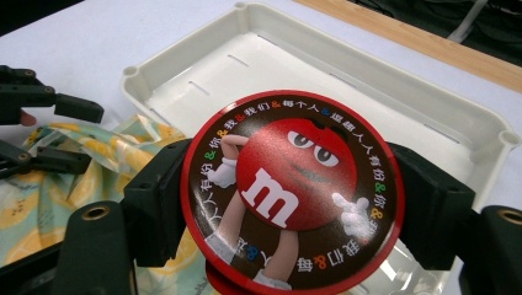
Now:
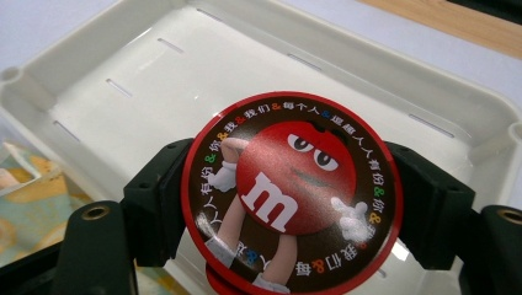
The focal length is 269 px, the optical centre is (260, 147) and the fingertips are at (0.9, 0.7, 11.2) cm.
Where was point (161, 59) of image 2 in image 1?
[231, 70]
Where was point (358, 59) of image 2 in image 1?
[386, 80]
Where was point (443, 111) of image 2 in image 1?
[451, 123]
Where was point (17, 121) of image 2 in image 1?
[139, 102]
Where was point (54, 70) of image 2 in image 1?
[156, 71]
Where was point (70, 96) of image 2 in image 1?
[163, 91]
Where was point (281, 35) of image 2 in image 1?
[325, 59]
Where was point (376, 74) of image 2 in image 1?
[399, 93]
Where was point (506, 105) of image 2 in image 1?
[497, 117]
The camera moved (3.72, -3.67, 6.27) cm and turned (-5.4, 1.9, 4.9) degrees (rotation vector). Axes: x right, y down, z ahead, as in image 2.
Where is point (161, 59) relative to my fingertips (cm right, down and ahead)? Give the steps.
Same point in image 1: (231, 70)
Lens distortion: small
Without the rotation = (231, 70) rotated by (5.4, -1.9, -4.9) degrees = (213, 45)
Disparity in x = 213 - 161 = 52 px
Pixels from centre = 213 - 260 = -47 px
Depth = (focal length * move right - pixels from centre * move ahead) / disparity = (269 * 3.72 - (-47) * 6.27) / 52 = (1000.68 - (-294.69)) / 52 = 1295.37 / 52 = 24.9 cm
Right of the camera = (x - centre x) * depth / focal length = (161 - 260) * 24.9 / 269 = -9.2 cm
Down from the camera = (y - centre y) * depth / focal length = (59 - 147) * 24.9 / 269 = -8.1 cm
Offset = (right, down, depth) - fingertips = (-9.2, -8.1, 24.9) - (0.9, 0.7, 11.2) = (-10.1, -8.8, 13.7) cm
Would closing now pinch that exact spot? no
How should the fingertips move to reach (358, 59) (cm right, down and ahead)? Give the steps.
Same point in image 1: (386, 80)
Lens distortion: small
Without the rotation = (386, 80) rotated by (5.4, -1.9, -4.9) degrees = (372, 43)
Disparity in y = 43 - 59 = -16 px
Pixels from centre = 43 - 147 = -104 px
Depth = (focal length * move down - pixels from centre * move ahead) / disparity = (269 * (-3.67) - (-104) * 6.27) / (-16) = (-987.23 - (-652.08)) / (-16) = -335.15 / (-16) = 20.9 cm
Right of the camera = (x - centre x) * depth / focal length = (358 - 260) * 20.9 / 269 = 7.6 cm
Down from the camera = (y - centre y) * depth / focal length = (59 - 147) * 20.9 / 269 = -6.8 cm
Offset = (right, down, depth) - fingertips = (7.6, -6.8, 20.9) - (0.9, 0.7, 11.2) = (6.7, -7.5, 9.7) cm
Would closing now pinch that exact spot? no
